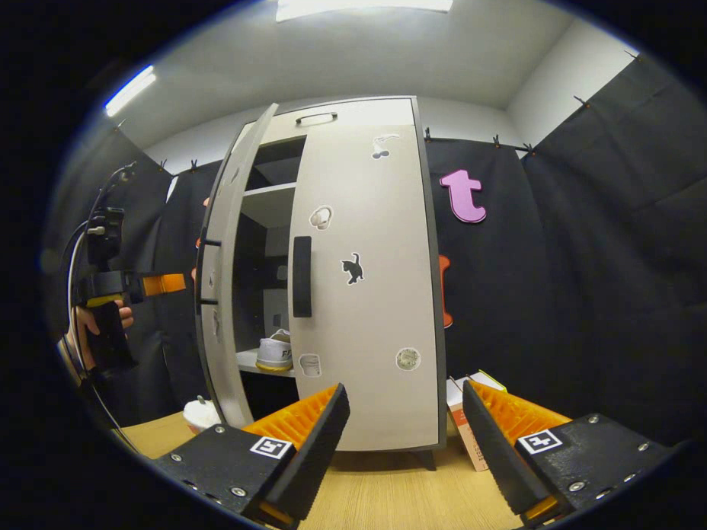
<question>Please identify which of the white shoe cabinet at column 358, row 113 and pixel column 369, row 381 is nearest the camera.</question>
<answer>Pixel column 369, row 381.</answer>
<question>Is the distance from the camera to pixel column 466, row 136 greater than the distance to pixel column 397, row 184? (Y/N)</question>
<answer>Y.</answer>
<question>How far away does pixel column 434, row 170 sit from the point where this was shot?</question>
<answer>Approx. 976 millimetres.</answer>
